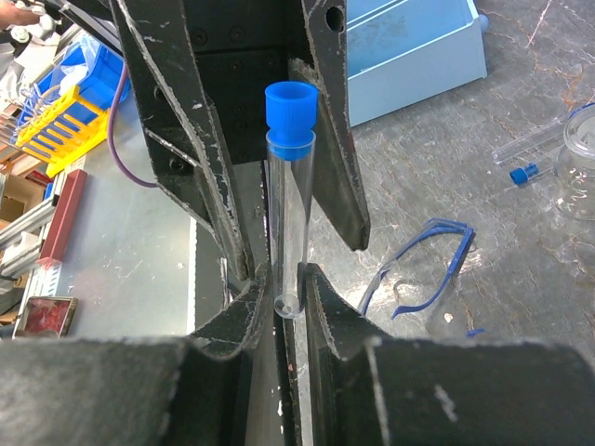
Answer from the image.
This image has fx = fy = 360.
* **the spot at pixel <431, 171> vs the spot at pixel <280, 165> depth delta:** 0.262 metres
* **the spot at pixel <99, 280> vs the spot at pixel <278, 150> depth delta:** 0.500 metres
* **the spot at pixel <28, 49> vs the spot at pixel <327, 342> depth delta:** 1.096 metres
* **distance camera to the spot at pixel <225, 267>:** 0.450 metres
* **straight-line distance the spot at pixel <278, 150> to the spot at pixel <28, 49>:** 1.485 metres
